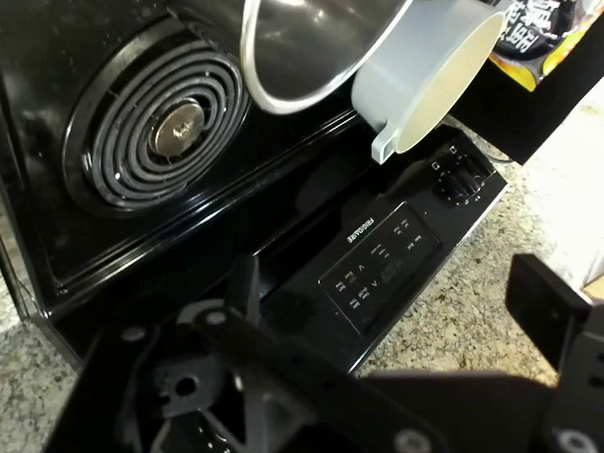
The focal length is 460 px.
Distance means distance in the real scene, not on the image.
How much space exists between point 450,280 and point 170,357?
29.72 inches

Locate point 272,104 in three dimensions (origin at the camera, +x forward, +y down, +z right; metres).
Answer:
(0.261, -0.069, -0.017)

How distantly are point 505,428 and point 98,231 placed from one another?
0.452 metres

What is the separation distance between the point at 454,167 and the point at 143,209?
55.1 cm

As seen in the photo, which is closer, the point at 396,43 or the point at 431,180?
the point at 396,43

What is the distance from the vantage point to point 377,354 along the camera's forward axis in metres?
0.675

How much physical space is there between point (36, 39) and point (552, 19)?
0.769m

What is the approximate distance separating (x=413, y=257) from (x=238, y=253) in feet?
0.861

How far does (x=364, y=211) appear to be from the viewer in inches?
26.94

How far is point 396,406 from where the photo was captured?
0.076m

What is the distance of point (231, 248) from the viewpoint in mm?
583

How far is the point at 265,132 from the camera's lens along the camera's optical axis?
1.982ft

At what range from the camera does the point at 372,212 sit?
687 millimetres

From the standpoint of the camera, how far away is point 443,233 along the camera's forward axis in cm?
72.8

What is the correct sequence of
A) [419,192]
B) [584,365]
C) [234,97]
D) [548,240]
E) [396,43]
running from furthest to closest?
1. [548,240]
2. [419,192]
3. [396,43]
4. [234,97]
5. [584,365]

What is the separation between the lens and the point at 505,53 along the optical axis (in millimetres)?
820

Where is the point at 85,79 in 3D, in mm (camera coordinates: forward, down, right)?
(328, -104, -154)

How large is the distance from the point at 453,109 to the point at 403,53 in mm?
379

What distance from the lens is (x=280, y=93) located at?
10.75 inches

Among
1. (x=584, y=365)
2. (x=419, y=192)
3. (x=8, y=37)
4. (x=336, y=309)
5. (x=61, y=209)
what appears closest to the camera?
(x=584, y=365)

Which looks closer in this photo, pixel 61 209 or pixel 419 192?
pixel 61 209

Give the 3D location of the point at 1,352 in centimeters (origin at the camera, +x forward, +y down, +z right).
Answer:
(54.3, 14.9, -35.4)

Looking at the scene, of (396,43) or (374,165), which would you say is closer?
(396,43)
